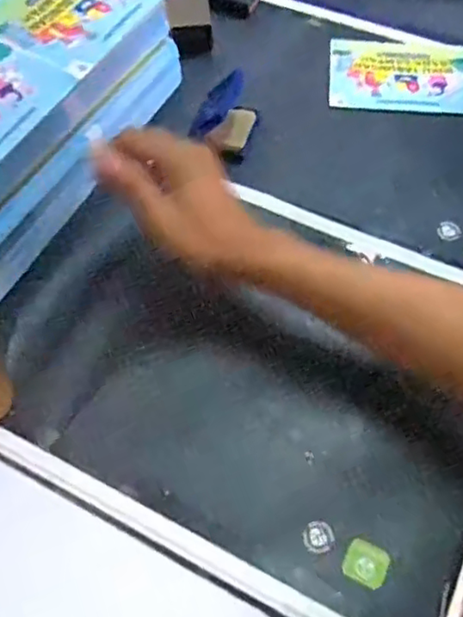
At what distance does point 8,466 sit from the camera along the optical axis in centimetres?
41.9

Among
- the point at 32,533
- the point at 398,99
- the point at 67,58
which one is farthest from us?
the point at 398,99

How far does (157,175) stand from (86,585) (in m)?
0.27

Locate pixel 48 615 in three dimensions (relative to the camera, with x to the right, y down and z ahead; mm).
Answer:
(-111, 186, 368)

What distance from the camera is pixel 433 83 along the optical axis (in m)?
0.64

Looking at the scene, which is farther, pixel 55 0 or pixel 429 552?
pixel 55 0

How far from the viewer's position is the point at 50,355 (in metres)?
0.48

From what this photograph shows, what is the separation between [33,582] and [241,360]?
203 millimetres

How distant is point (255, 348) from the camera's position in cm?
46.4

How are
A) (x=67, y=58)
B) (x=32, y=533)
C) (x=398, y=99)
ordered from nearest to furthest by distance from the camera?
(x=32, y=533) → (x=67, y=58) → (x=398, y=99)

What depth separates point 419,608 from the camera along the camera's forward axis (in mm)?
376

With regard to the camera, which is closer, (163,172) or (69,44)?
(163,172)

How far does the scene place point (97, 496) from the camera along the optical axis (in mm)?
410

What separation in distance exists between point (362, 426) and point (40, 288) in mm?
283

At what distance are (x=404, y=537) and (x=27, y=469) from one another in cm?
25.7

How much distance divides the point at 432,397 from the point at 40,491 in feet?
0.91

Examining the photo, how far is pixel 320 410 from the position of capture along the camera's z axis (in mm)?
441

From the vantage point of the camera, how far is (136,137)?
1.298 ft

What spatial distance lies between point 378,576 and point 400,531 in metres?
0.03

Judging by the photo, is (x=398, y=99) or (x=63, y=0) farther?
(x=398, y=99)

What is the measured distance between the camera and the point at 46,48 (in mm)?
506

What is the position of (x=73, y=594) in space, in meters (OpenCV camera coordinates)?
(-0.098, 0.178, 0.378)

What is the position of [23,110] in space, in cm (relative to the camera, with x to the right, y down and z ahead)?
(-15.9, -15.1, 46.7)
